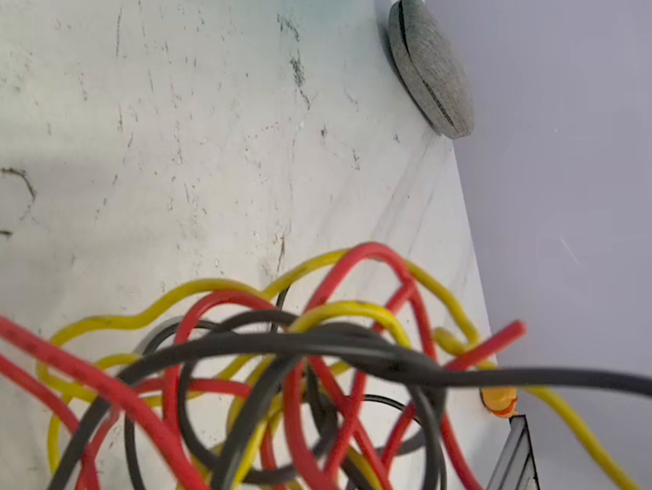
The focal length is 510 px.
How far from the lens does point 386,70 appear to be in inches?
18.38

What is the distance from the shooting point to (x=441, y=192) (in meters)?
0.55

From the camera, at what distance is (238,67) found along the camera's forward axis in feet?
0.85

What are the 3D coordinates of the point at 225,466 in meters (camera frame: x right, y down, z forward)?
(-0.016, 0.034, 0.080)

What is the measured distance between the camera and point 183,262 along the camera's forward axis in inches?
7.55

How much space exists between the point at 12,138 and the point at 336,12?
0.959 ft

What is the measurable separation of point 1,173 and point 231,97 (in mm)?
131

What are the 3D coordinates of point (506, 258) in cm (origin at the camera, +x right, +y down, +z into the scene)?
(20.6, 2.1, 69.0)

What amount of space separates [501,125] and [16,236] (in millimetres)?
628

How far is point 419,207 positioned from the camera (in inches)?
18.65

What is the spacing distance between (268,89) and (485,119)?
46.0 centimetres

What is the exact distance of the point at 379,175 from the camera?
402 millimetres

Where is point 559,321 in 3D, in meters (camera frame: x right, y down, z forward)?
(0.262, 0.089, 0.675)

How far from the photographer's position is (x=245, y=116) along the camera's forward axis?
254mm

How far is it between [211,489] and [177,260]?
4.85 inches

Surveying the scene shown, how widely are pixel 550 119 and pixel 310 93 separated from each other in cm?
42.1

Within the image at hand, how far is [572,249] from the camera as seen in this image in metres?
0.67

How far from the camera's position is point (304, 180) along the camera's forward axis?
0.970 feet
